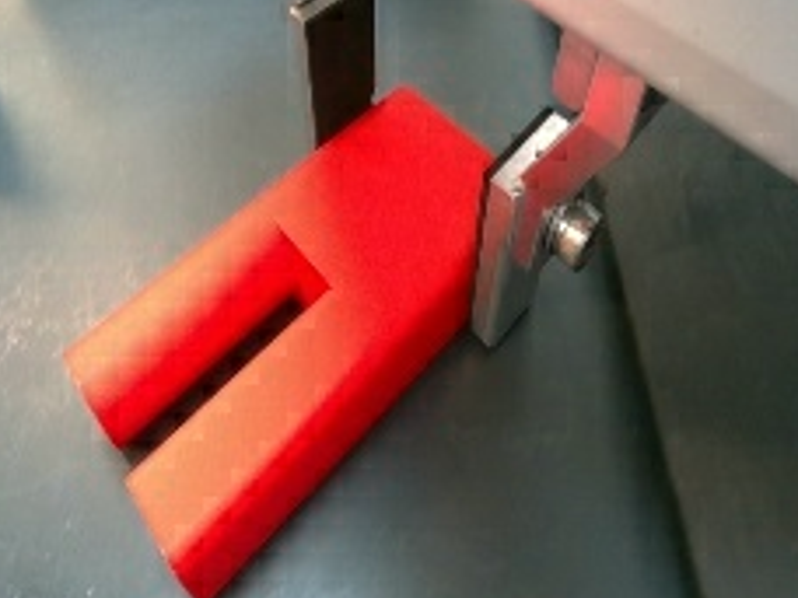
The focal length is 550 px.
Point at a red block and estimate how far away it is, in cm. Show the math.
Location: (376, 232)
Edge pixels: (200, 246), (381, 412)
Apparent size = sqrt((381 - 200)^2 + (412 - 246)^2) = 246 px
Real size ≈ 5.7 cm
Depth = focal length * real size / apparent size = 550 * 5.7 / 246 = 12.7 cm
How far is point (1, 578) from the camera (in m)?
0.11
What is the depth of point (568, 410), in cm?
12.7
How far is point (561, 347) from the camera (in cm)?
13.5
